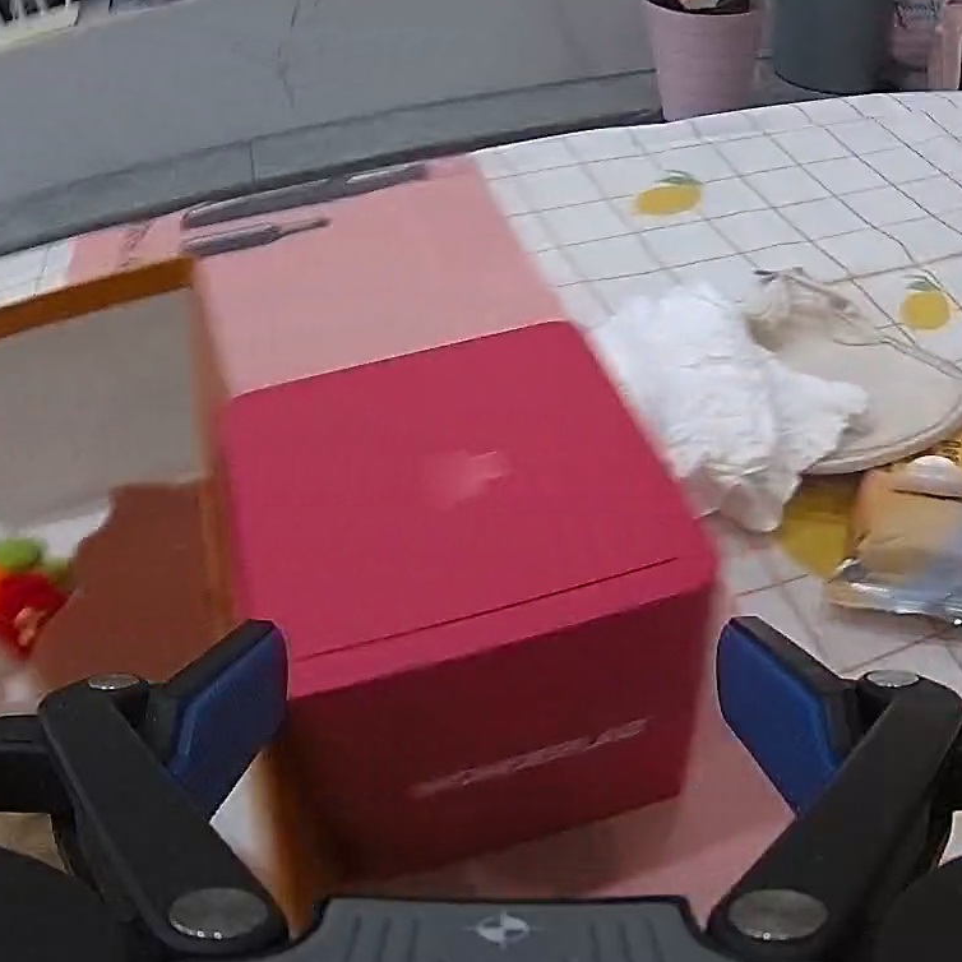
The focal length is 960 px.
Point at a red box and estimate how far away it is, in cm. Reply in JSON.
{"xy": [479, 562], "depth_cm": 23.1}
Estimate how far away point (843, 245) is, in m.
0.544
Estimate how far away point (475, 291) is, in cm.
52.8
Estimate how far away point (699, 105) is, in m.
1.564
